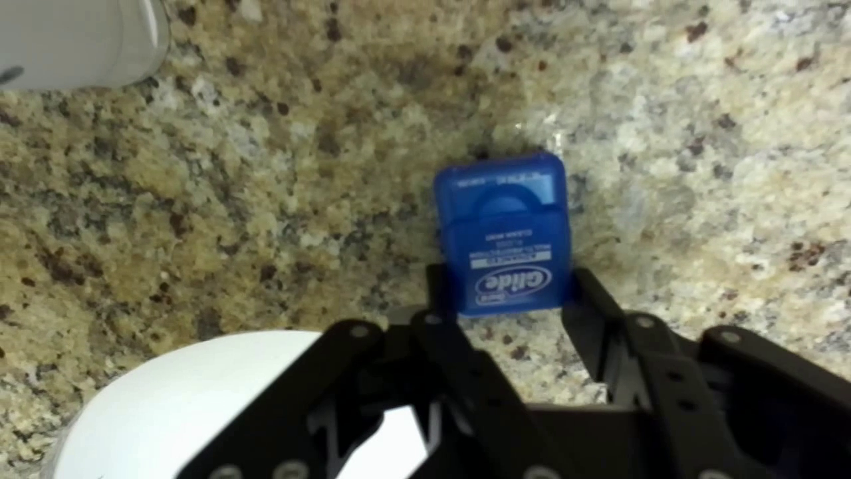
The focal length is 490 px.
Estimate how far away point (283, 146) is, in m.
0.167
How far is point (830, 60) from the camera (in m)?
0.147
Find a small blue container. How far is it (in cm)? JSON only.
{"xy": [504, 225], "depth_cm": 14.5}
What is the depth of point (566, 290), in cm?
15.4
